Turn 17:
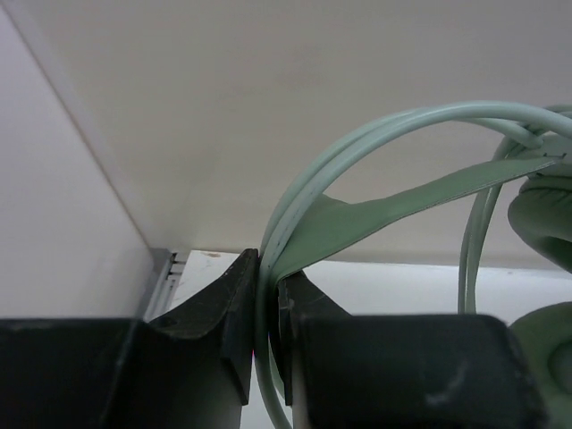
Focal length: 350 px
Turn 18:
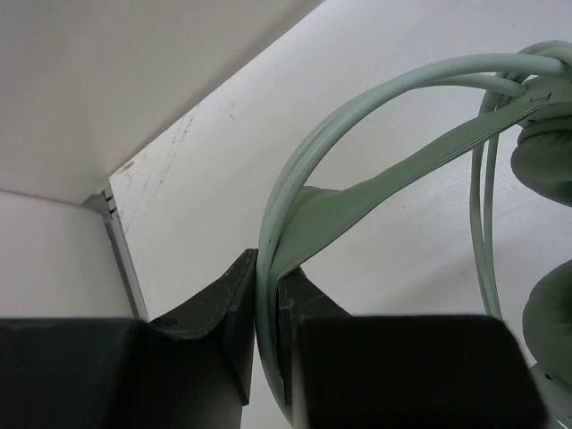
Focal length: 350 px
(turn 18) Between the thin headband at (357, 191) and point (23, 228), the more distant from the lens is point (23, 228).
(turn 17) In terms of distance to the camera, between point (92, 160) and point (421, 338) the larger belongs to point (92, 160).
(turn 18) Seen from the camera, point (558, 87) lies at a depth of 12.4 centimetres.
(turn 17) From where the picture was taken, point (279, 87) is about 46.6 centimetres away.
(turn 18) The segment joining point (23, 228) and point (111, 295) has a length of 19.2 centimetres.
